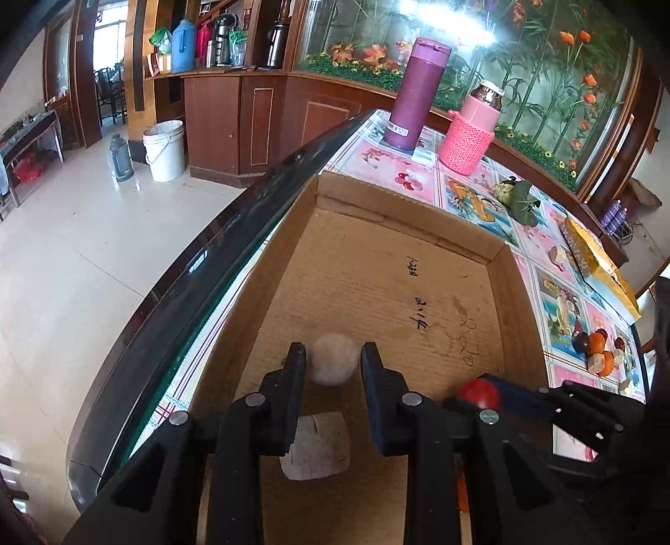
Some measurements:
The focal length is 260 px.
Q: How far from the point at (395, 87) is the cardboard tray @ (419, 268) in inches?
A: ~48.8 inches
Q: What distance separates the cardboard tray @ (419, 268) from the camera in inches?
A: ~8.5 inches
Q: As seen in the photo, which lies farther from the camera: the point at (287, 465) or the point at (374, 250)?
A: the point at (374, 250)
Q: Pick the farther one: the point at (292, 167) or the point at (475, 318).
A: the point at (292, 167)
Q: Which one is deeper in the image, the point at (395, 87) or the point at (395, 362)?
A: the point at (395, 87)
